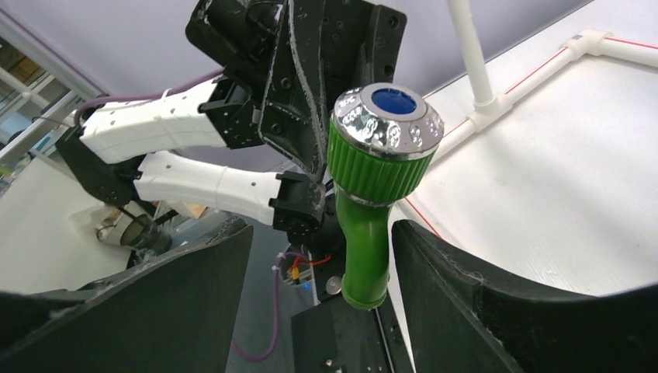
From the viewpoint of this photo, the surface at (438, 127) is 11.1 cm away.
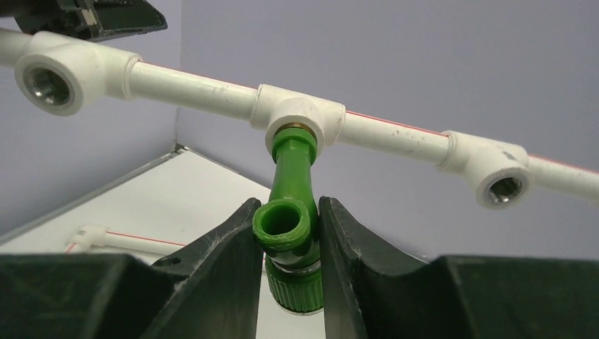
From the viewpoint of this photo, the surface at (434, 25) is 51.0 cm away.
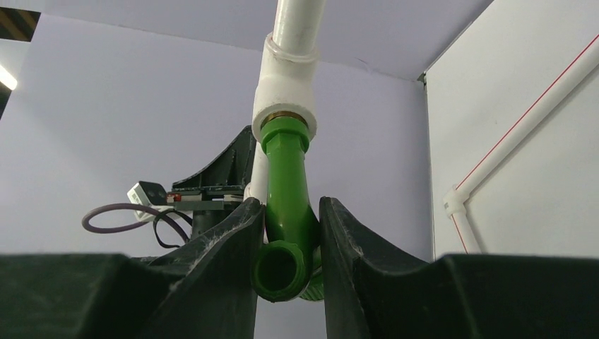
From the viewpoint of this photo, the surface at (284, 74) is 17.6 cm away.
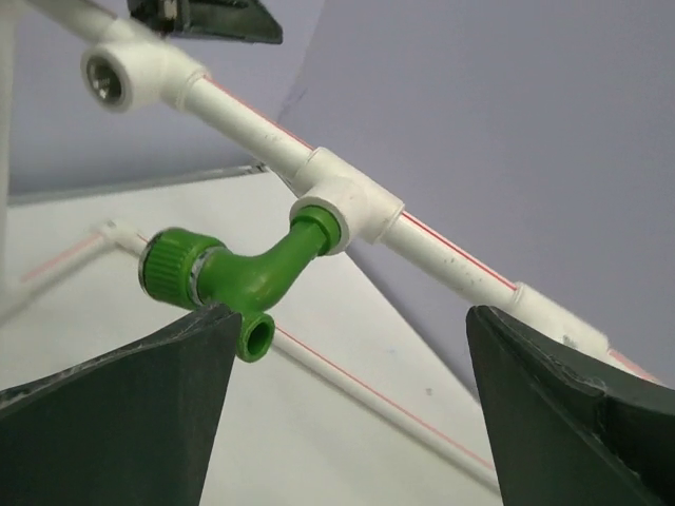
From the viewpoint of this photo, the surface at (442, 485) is 60.4 cm away.
